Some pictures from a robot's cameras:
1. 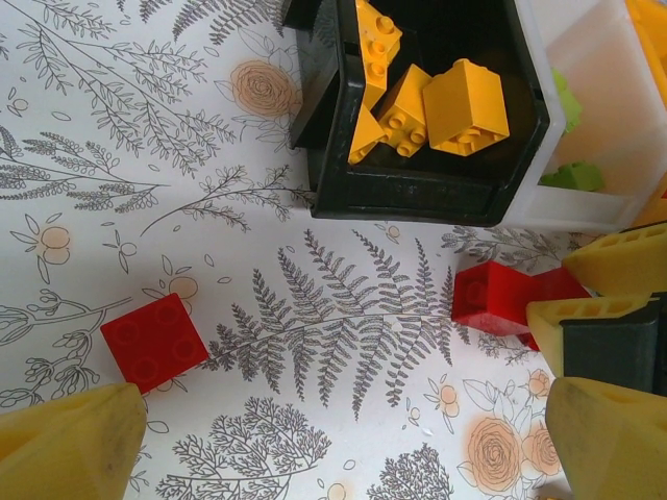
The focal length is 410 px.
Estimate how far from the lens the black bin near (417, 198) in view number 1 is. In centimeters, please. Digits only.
21.8
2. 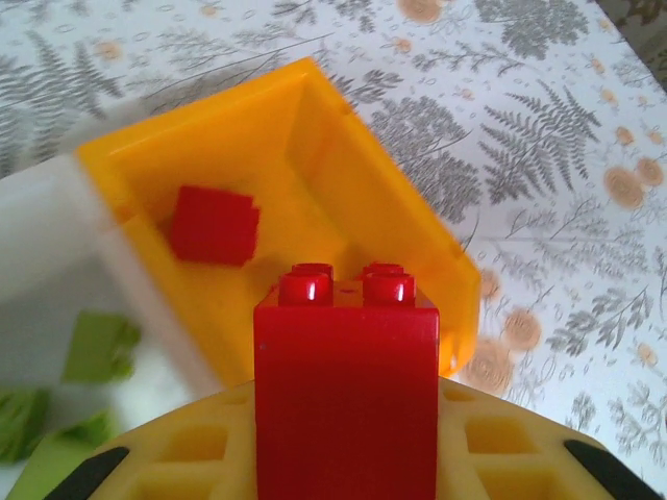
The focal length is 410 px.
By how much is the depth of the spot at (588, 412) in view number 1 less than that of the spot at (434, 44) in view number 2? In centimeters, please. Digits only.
26.4
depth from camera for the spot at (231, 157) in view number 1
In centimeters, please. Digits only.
22.2
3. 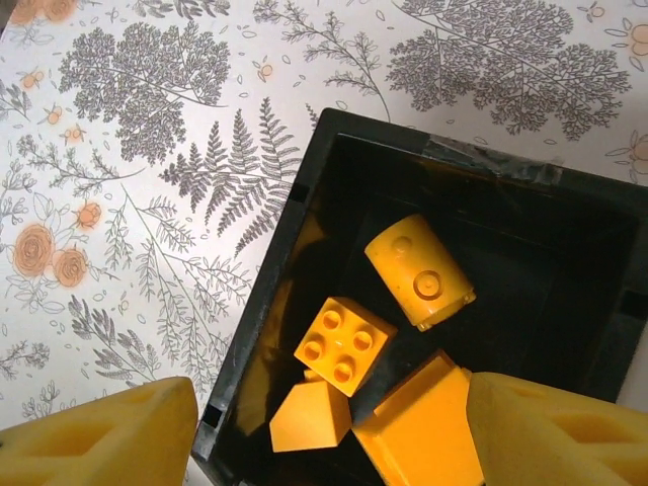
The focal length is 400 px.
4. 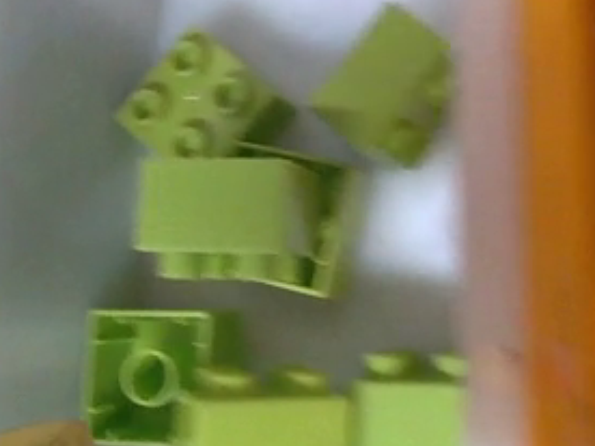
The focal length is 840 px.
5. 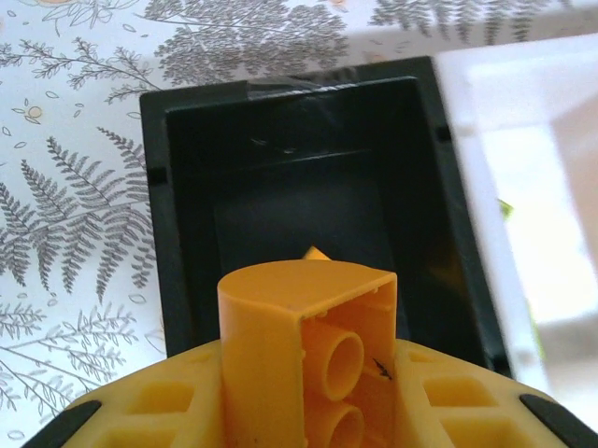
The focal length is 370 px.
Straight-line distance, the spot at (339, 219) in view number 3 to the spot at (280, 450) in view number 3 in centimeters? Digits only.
11.0
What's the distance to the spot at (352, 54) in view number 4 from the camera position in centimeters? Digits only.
19.0
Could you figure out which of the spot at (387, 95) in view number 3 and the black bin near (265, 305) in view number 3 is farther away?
spot at (387, 95) in view number 3
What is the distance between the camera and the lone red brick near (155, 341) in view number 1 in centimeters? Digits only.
16.1
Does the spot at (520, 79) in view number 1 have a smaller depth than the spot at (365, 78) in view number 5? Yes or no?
no
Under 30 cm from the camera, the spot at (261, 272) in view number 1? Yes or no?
yes
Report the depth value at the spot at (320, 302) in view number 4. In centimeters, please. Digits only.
22.1
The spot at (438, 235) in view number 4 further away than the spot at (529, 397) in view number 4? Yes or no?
yes
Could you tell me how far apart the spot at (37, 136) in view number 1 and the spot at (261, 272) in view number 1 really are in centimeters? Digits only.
12.1
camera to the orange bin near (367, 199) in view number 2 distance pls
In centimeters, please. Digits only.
21.7
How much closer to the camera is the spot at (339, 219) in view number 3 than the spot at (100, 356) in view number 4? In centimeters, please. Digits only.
3.4
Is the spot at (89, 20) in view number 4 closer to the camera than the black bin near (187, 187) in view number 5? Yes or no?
no
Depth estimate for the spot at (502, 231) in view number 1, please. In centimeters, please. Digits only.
28.6
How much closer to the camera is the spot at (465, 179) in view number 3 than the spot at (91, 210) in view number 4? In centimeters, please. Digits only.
8.1
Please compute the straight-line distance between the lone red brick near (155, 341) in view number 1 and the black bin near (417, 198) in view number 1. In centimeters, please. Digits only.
14.4
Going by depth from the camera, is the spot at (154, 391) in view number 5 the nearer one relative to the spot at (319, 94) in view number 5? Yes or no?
yes
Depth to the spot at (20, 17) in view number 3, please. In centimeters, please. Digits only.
33.4
